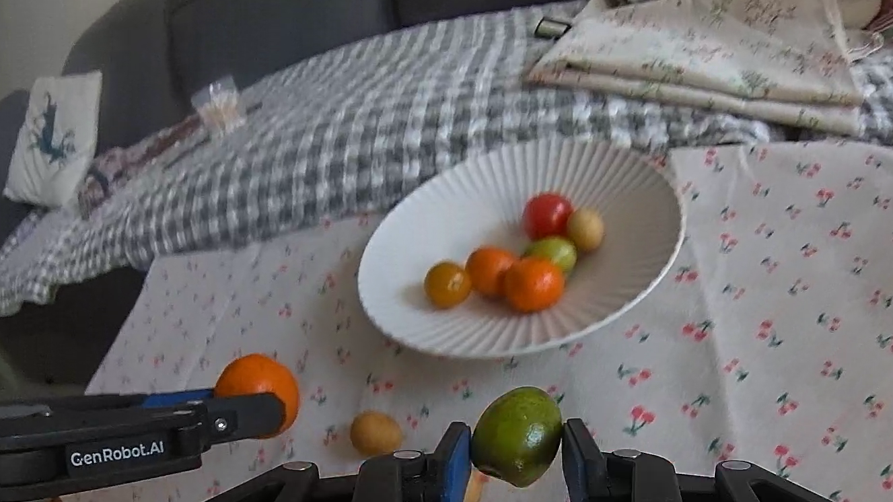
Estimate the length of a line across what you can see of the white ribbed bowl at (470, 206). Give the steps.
Actual size ≈ 21.0 cm
Opposite edges: (367, 315), (672, 185)
Size in the image = √((672 − 367)² + (315 − 185)²) = 332 px
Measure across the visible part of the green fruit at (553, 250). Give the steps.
Actual size ≈ 3.0 cm
Opposite edges: (533, 242), (576, 261)
Size in the image = √((576 − 533)² + (261 − 242)²) = 47 px
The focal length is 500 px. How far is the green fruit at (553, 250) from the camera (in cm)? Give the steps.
Depth = focal length × actual size / size in the image = 500 × 3.0 / 47 = 31.9 cm
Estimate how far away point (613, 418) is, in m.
0.25
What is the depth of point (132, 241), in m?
0.52
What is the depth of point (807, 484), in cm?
19.7
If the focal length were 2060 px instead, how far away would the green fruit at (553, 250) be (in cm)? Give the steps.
Depth = focal length × actual size / size in the image = 2060 × 3.0 / 47 = 131.5 cm
